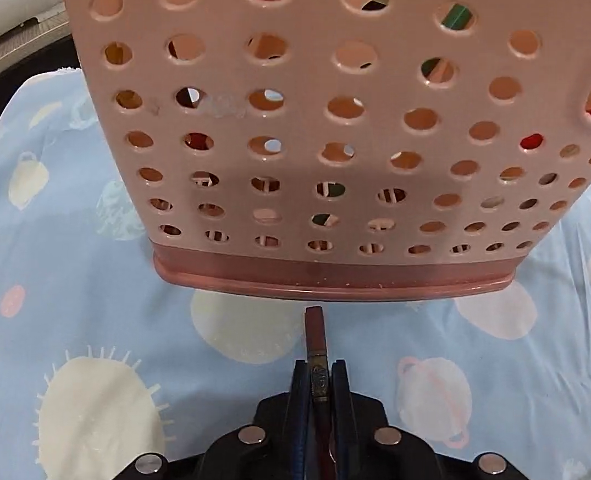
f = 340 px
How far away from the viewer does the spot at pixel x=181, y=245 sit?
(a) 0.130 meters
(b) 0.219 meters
a

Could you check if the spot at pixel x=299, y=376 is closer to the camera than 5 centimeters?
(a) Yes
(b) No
b

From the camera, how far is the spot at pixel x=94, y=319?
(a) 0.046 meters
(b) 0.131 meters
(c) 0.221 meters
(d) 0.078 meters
b

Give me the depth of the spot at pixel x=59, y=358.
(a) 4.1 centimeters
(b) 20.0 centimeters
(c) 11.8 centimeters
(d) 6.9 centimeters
c

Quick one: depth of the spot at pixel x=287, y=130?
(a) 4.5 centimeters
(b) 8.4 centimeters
b

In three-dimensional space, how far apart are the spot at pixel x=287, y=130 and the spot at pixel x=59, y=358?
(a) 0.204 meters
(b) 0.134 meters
b

